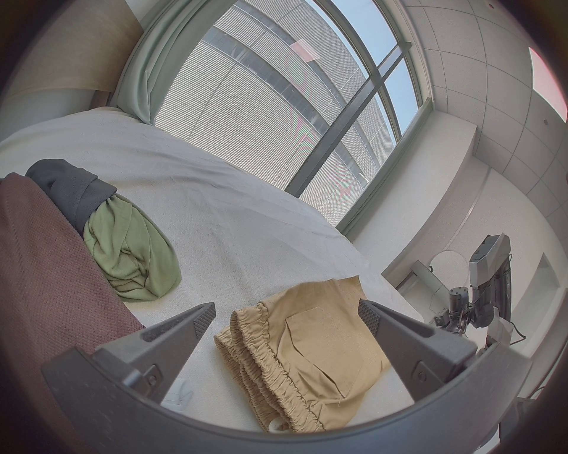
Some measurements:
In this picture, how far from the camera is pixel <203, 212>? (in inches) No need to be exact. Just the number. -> 12
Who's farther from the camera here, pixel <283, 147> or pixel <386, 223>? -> pixel <386, 223>
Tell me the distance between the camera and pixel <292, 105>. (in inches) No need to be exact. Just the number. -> 40
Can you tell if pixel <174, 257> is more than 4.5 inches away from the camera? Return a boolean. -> True
